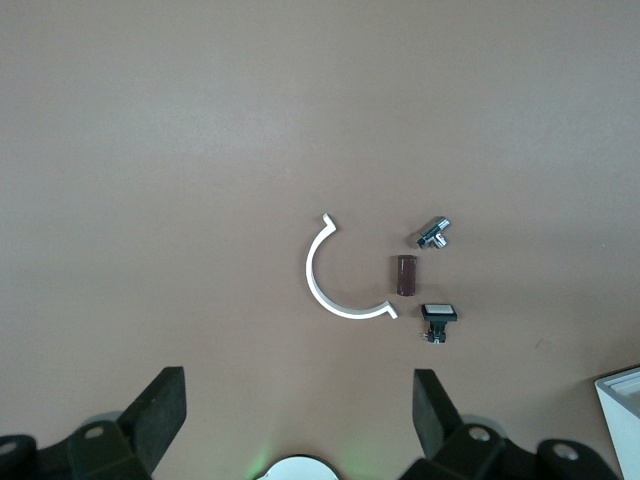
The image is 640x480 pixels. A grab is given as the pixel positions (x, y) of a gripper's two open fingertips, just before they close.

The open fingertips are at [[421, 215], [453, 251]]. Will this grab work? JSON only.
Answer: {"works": true}

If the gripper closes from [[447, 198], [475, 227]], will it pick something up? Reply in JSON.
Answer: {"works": false, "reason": "misses"}

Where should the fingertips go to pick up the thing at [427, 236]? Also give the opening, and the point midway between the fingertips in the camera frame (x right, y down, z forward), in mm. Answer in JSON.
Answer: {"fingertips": [[423, 221], [446, 249]], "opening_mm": 58, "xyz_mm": [176, -13, 608]}

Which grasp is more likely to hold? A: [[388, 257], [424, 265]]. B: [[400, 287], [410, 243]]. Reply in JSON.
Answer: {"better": "A", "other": "finger_hits_object"}

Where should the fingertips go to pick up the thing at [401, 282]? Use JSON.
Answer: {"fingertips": [[390, 273], [419, 275]]}

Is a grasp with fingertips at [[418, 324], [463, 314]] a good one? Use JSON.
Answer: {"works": true}

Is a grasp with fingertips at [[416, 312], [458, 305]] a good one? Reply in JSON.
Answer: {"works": true}

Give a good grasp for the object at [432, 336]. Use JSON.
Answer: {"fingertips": [[415, 326], [466, 312]]}

